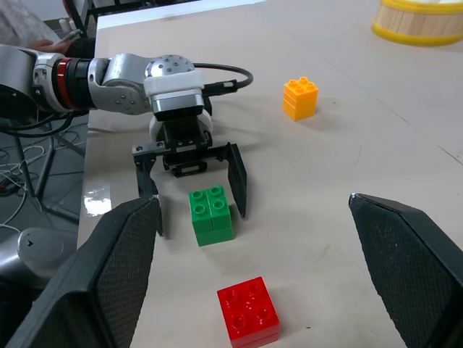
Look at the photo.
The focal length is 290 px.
Looking from the camera, should the label 'the green cube at <219, 208> is on the left of the orange-yellow cube at <301, 92>' be rejected? Answer in JSON.

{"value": "no"}

Sliding the camera sideways to get the orange-yellow cube at <301, 92> out of the shot quickest, which way should it move, left or right? Answer in JSON.

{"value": "left"}

Imagine walking toward the camera from a point far beyond both objects along its line of sight. Which would you reach first, the orange-yellow cube at <301, 92> or the green cube at <219, 208>? Answer in JSON.

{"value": "the orange-yellow cube"}

